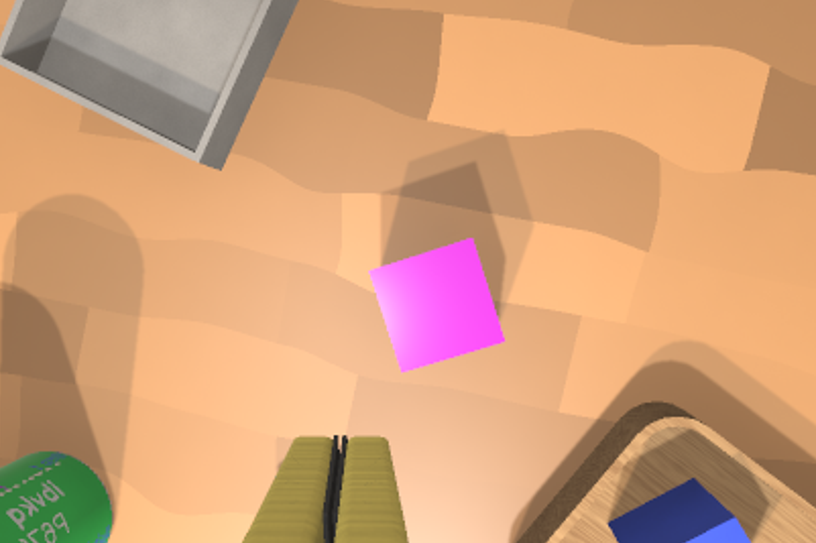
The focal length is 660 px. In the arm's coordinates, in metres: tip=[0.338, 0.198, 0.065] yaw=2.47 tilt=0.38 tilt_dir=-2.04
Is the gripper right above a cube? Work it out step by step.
Cube: pixel (436, 306)
Going straight down, the gripper lands at: (406, 340)
Gap right in the picture ≈ 0.013 m
Gap up in the picture ≈ 0.014 m
Picture right, in the arm's axes = (cos(yaw), sin(yaw)) = (cos(2.47), sin(2.47)) = (-0.783, 0.622)
Picture up, in the arm's axes = (-sin(yaw), cos(yaw)) = (-0.622, -0.783)
Move = gap right × picture right + gap up × picture up = 0.013 × (-0.783, 0.622) + 0.014 × (-0.622, -0.783) = (-0.019, -0.003) m
Target = tip + move = (0.338, 0.198) + (-0.019, -0.003) = (0.319, 0.195) m
Length of the move = √((-0.019)² + (-0.003)²) = 0.019 m
Lined up (within 0.02 m)? 0.019 < 0.02, so yes
